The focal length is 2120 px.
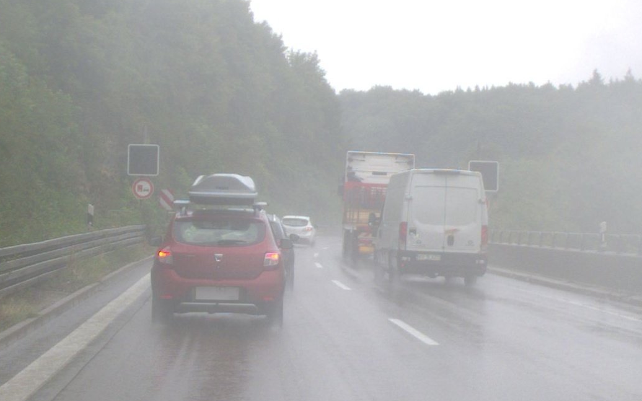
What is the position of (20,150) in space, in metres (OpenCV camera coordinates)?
(-6.05, -0.99, 42.65)

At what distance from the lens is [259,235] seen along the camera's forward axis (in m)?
26.4

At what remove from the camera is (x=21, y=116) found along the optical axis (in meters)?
42.6

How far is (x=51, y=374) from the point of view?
61.5 ft

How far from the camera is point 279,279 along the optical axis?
26.3 meters

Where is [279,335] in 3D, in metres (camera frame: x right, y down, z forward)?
(-0.52, 1.66, 26.23)

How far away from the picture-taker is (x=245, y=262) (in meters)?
26.2

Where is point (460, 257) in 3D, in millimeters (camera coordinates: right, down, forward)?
(2977, 1213, 45255)

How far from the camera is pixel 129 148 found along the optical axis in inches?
2939

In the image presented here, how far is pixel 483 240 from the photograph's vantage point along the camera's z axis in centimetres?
4528

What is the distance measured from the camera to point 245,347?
86.2ft

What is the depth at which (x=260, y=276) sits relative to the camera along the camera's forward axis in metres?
26.3
